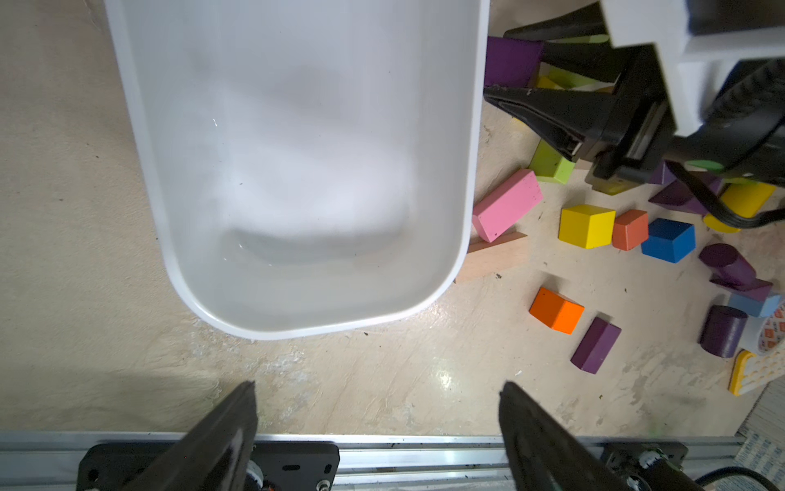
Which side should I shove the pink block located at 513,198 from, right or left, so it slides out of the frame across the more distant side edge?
Right
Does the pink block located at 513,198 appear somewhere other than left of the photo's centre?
Yes
